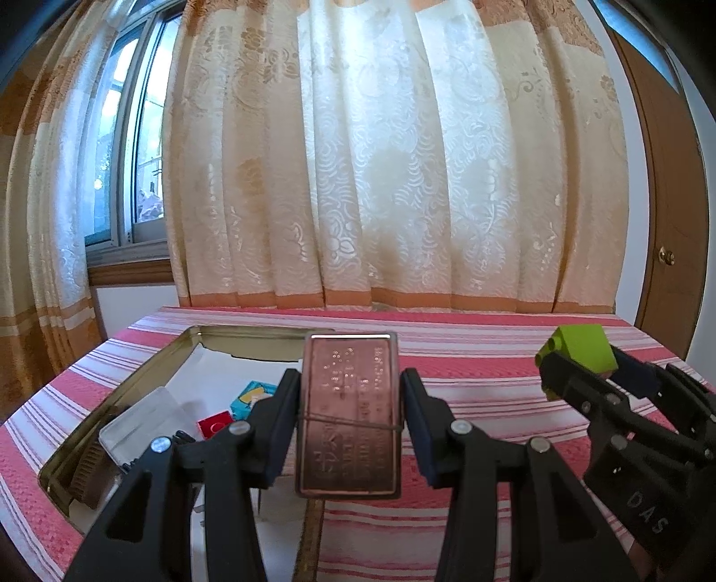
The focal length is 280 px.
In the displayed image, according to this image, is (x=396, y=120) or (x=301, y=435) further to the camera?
(x=396, y=120)

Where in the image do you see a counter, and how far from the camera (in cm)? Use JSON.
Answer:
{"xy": [470, 385], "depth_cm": 28.9}

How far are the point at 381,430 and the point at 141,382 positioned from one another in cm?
25.1

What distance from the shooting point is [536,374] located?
29.5cm

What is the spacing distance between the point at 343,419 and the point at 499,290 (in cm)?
50.2

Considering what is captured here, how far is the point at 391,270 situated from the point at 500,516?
433mm

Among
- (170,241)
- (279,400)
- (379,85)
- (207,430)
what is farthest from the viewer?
(170,241)

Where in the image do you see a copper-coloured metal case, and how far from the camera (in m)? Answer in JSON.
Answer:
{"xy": [348, 414], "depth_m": 0.103}

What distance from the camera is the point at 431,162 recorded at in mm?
399

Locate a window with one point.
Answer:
(130, 148)

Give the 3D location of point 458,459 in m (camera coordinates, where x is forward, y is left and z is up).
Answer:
(0.068, -0.032, -0.045)

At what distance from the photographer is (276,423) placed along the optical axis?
82 mm

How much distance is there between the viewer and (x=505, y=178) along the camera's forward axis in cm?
40.2

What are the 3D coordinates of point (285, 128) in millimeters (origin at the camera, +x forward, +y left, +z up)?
(394, 113, 309)

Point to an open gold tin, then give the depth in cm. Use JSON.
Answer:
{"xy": [148, 376], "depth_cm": 22.2}

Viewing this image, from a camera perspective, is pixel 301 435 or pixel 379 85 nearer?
pixel 301 435

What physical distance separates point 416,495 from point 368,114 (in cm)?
56.0

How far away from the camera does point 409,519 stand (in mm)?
140

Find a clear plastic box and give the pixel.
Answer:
[143,419]

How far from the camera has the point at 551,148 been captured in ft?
1.203

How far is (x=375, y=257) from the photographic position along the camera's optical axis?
1.644ft

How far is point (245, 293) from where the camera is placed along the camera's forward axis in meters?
0.521
